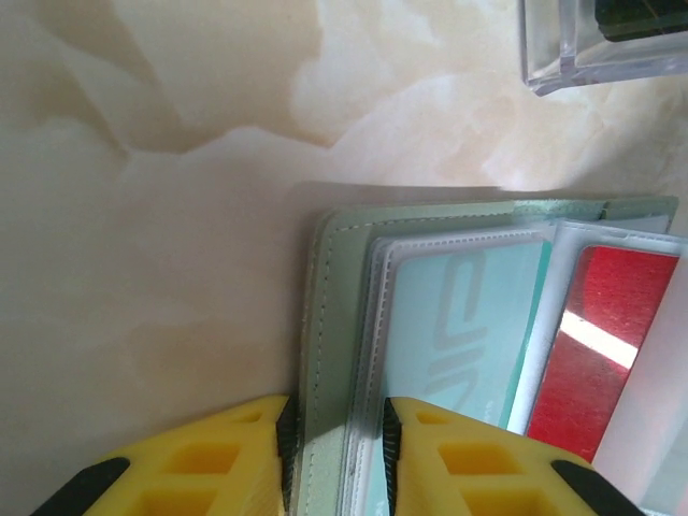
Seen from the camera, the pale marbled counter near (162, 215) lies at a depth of 6.6 cm.
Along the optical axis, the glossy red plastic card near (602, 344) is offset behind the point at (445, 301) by 2.4 cm.
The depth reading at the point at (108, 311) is 6.6 cm.
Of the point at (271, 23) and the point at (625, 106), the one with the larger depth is the point at (625, 106).
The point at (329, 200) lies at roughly 8.2 cm from the camera.
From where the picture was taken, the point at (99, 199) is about 6.1 cm away.
